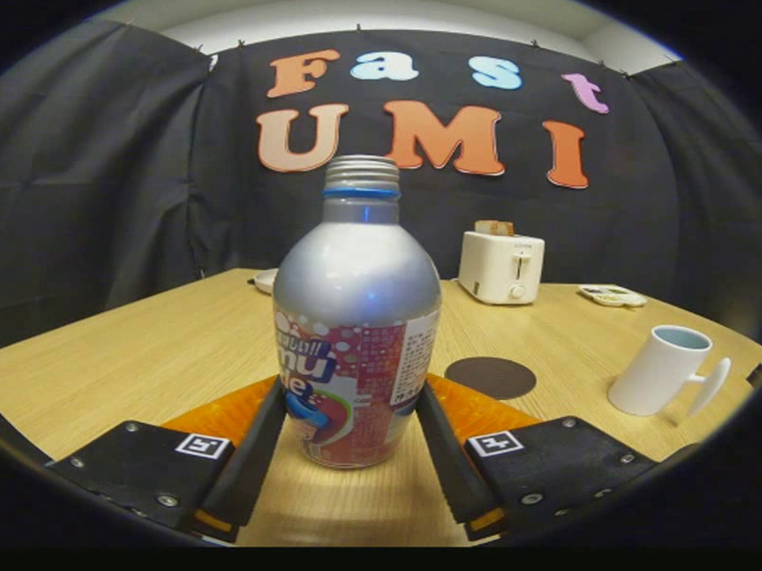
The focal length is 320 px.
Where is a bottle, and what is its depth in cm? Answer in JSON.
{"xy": [355, 334], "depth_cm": 9.7}
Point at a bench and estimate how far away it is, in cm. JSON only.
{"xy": [126, 363], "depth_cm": 24.0}
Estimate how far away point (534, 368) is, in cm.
25.2
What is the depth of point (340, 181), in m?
0.103
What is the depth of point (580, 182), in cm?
69.1
